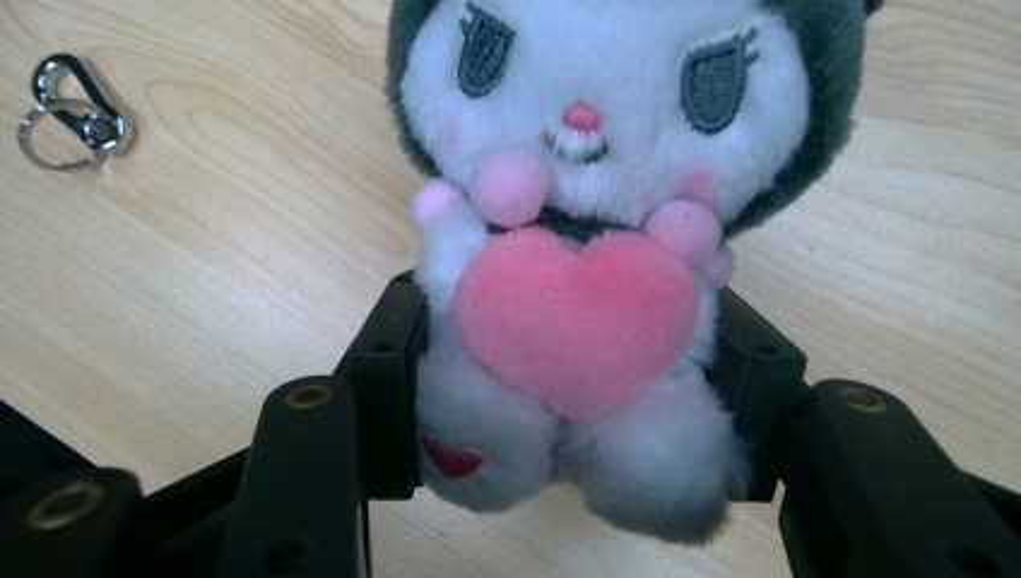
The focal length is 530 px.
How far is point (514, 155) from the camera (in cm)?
5.9
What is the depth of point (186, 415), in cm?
20.0
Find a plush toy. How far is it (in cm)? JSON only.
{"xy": [622, 126], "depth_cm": 5.7}
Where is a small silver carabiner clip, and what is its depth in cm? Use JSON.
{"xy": [97, 124], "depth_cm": 20.0}
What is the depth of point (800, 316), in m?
0.178
